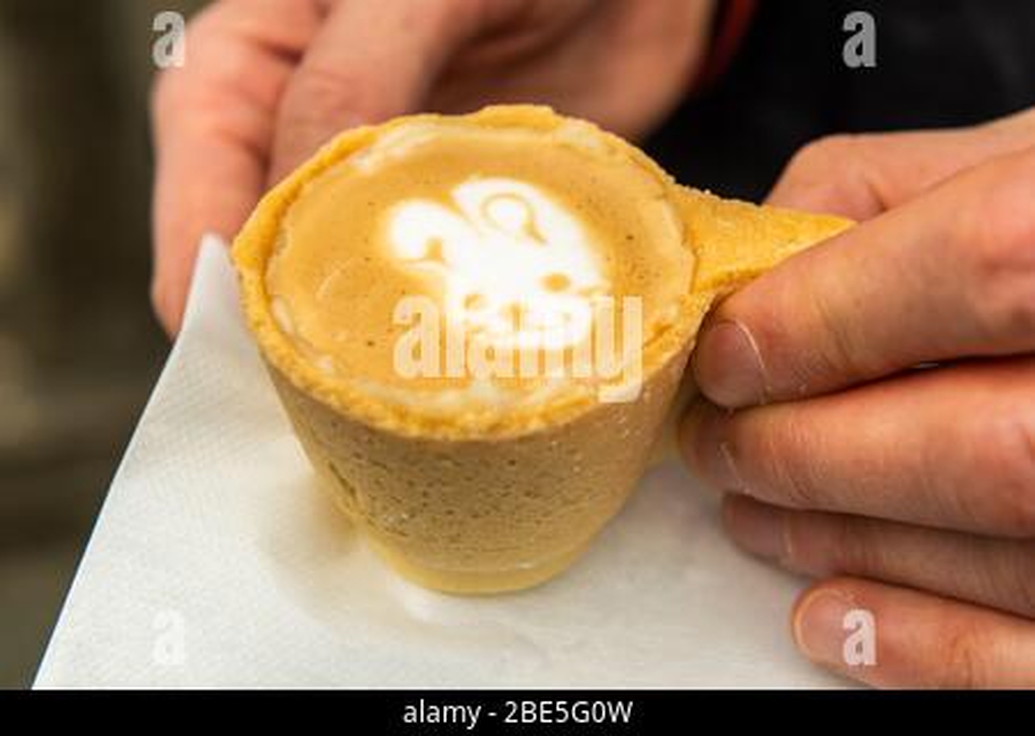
Depth to the white napkin, please.
239 mm
